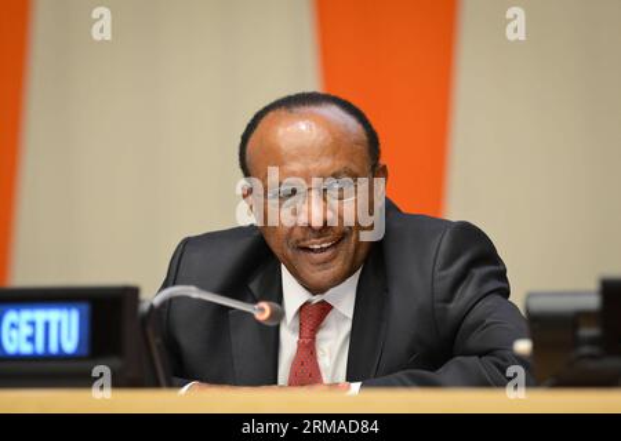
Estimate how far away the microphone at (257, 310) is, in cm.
474.4
